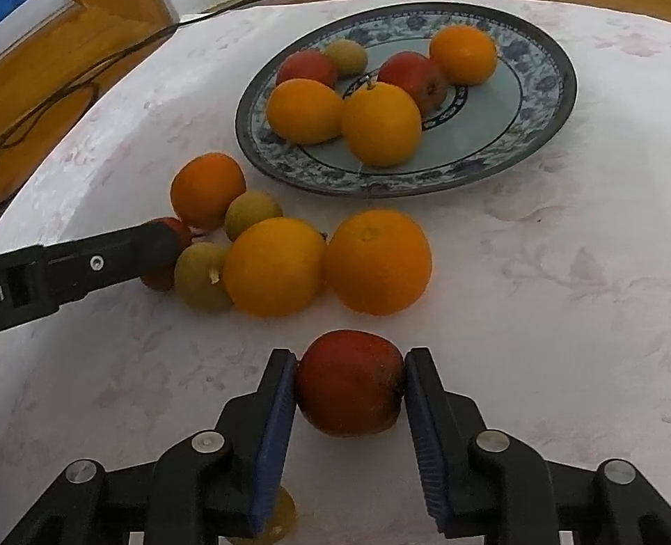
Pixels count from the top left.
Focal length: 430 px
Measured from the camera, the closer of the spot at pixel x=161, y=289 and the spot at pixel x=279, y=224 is the spot at pixel x=279, y=224.
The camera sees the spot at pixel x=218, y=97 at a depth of 27 centimetres.
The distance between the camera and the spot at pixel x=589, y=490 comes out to 7 centimetres.
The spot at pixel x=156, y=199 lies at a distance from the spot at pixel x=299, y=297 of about 13 centimetres.
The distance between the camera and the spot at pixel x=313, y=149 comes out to 20 centimetres.
